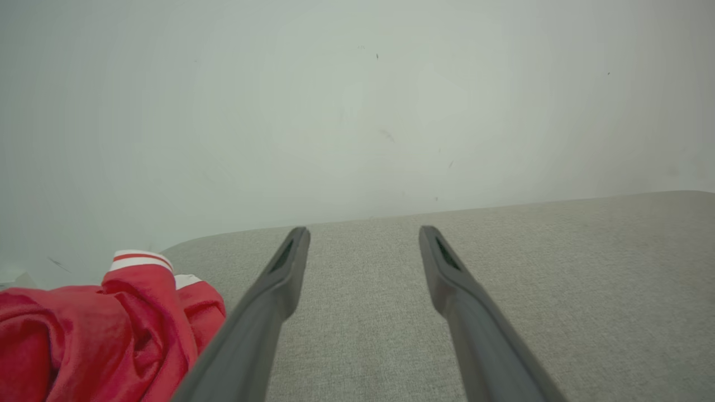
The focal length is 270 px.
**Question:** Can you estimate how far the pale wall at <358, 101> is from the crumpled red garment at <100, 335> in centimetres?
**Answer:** 57.3 centimetres.

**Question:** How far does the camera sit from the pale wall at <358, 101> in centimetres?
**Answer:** 59.8 centimetres.

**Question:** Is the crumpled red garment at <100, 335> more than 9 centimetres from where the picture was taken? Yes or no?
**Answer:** Yes.

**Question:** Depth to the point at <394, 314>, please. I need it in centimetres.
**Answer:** 25.3 centimetres.

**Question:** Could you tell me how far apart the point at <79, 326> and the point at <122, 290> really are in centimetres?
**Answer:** 6.6 centimetres.

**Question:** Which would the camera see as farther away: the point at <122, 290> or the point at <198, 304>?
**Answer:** The point at <198, 304>.

